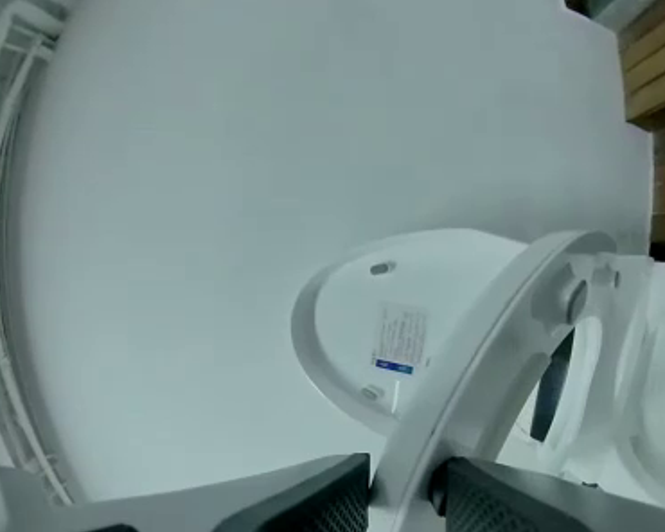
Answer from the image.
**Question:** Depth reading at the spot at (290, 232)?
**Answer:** 65.2 cm or so.

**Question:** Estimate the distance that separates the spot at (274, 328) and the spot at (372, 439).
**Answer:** I get 36.7 cm.

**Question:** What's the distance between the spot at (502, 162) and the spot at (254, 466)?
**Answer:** About 105.5 cm.

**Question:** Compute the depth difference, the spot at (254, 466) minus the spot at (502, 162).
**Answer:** It's 14.8 cm farther away.

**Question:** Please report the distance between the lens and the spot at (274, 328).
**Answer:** About 65.7 cm.

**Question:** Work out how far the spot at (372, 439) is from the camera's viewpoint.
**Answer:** Depth: 57.6 cm.

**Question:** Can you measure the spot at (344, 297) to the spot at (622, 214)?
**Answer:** Roughly 73.4 cm.

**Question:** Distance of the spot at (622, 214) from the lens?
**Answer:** Around 45.4 cm.

